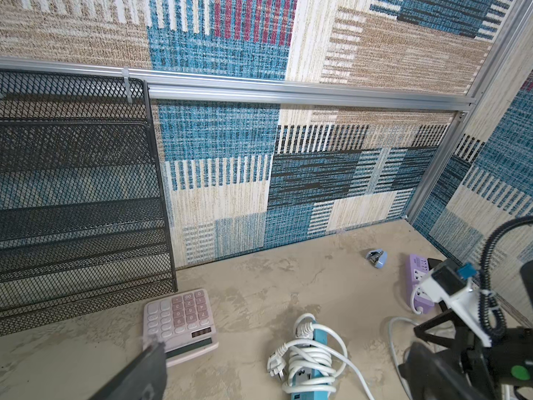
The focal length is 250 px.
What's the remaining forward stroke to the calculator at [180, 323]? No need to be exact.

It's 26 cm.

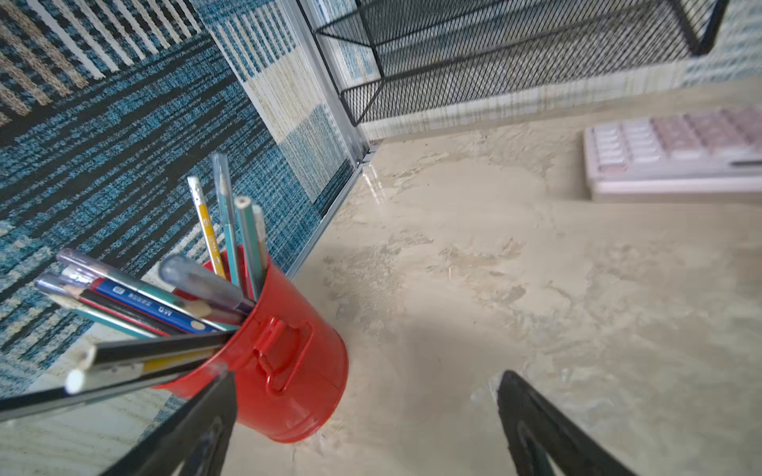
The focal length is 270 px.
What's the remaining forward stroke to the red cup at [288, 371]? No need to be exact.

It's 5 cm.

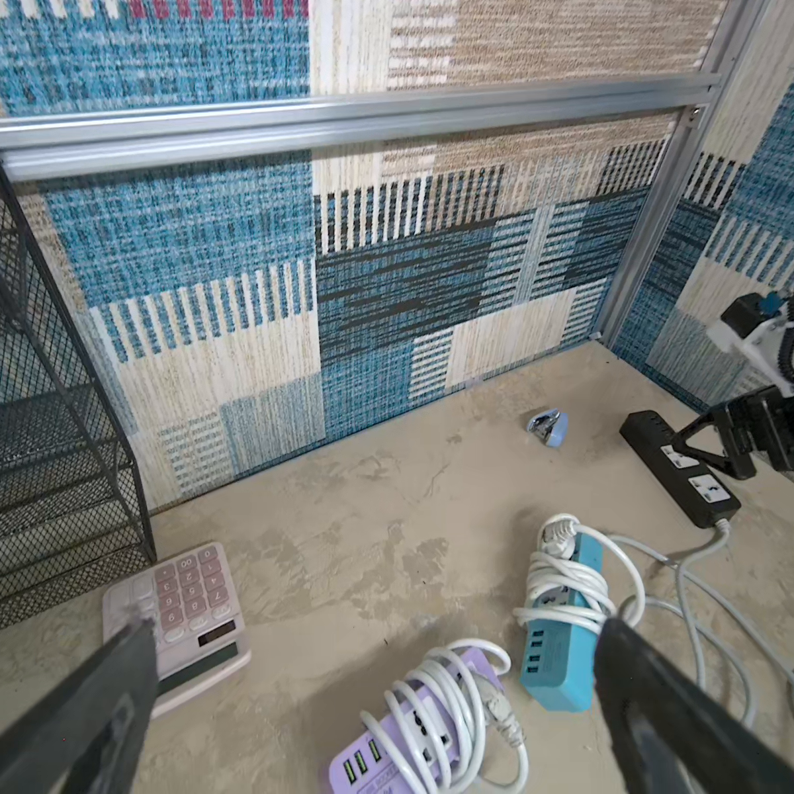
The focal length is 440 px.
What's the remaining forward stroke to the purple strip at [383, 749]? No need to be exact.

It's 11 cm.

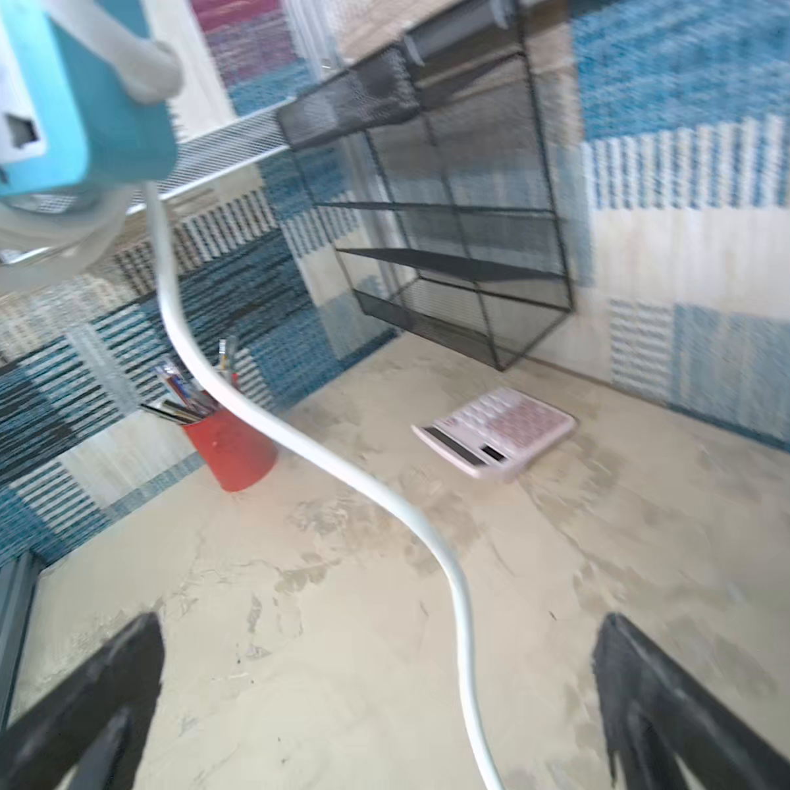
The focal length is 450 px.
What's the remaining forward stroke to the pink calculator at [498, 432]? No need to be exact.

It's 36 cm.

